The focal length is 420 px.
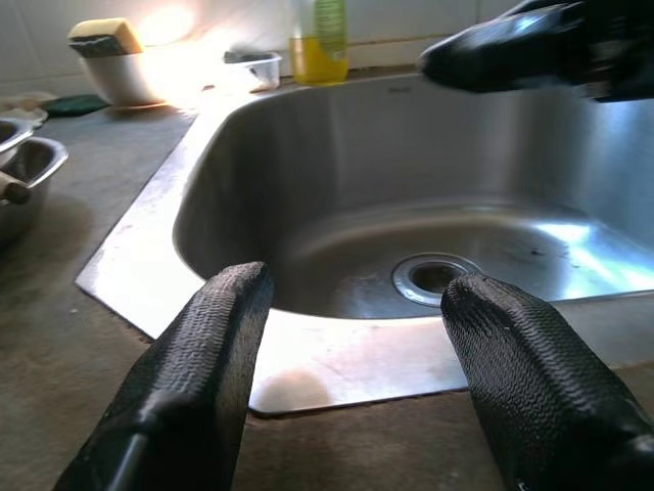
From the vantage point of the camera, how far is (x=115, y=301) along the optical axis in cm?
14.5

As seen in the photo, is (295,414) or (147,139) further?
(147,139)

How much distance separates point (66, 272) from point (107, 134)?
26.2 centimetres

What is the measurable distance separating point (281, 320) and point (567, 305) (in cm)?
8.4

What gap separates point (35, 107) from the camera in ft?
1.59

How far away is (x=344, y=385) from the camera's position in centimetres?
10.3

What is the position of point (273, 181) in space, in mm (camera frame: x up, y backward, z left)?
(77, -468, 66)

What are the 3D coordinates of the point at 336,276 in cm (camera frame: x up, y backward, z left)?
(-3.2, -50.0, -0.5)

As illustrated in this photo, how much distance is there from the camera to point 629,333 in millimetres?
110

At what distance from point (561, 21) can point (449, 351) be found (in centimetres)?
13.2

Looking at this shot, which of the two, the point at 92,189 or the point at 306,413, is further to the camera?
the point at 92,189

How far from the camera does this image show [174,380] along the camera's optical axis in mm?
60

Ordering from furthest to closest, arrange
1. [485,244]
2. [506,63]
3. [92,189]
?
[485,244]
[92,189]
[506,63]

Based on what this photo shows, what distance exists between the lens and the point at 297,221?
1.689 ft

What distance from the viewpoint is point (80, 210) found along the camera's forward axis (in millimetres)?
227

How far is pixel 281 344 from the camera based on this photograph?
4.60 inches

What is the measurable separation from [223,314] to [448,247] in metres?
0.50

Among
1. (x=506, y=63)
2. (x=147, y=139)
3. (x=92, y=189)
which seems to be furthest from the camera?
(x=147, y=139)

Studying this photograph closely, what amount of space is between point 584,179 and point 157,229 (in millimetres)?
490

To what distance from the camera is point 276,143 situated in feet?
1.54

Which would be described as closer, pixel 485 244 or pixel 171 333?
pixel 171 333

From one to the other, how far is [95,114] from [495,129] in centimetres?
47.9

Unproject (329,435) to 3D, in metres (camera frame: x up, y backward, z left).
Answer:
(-0.041, -0.092, 0.001)
